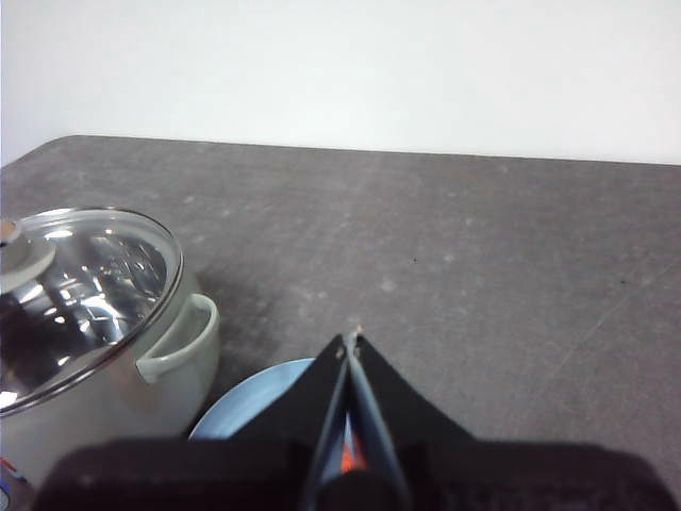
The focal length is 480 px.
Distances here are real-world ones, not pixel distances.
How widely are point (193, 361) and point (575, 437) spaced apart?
0.306 metres

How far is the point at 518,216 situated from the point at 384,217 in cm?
17.4

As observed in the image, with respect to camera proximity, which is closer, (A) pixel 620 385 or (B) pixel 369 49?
(A) pixel 620 385

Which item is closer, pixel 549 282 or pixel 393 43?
pixel 549 282

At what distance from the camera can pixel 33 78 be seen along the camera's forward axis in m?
0.915

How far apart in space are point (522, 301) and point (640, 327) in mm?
108

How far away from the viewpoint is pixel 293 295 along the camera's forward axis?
542 mm

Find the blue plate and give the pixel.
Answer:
[261,399]

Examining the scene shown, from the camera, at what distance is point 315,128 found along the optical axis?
0.826 m

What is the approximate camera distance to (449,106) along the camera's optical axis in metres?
0.742

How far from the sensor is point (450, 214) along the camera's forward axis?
2.109 feet

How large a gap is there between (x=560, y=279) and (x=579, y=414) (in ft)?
0.556

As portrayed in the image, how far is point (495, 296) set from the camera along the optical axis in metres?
0.513

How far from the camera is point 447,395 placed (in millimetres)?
423

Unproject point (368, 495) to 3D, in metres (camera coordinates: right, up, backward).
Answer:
(0.003, -0.037, -0.074)

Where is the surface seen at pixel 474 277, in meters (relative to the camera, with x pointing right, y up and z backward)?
(0.141, -0.026, -0.541)

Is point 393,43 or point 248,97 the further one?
point 248,97

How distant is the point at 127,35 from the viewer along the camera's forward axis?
81.5 cm
